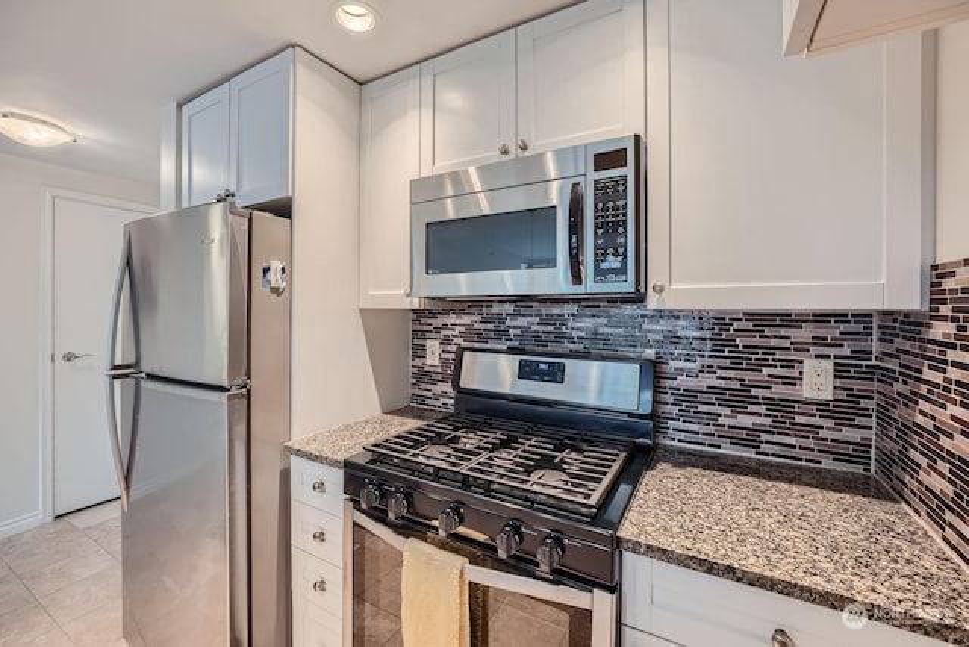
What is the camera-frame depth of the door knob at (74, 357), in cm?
287.3
